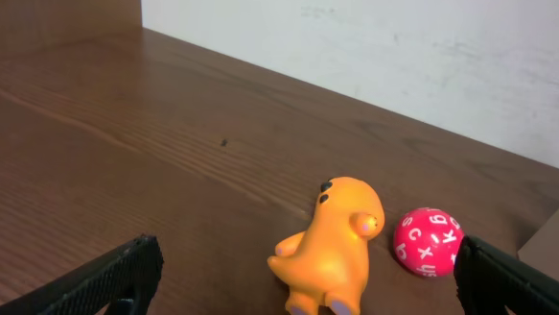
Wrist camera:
Along the approach direction, how far must the gripper still advance to reach the red lettered ball in inches? Return JSON.
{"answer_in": 6}
Gripper-to-orange toy alignment offset, please. [inches] Return JSON. Positive means right and down.
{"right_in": 1, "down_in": 4}
How much does the wrist need to advance for the fingertips to be even with the orange toy in inches? Return JSON.
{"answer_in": 4}
Determine whether the red lettered ball is positioned to the right of the gripper in the frame. Return JSON.
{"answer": true}
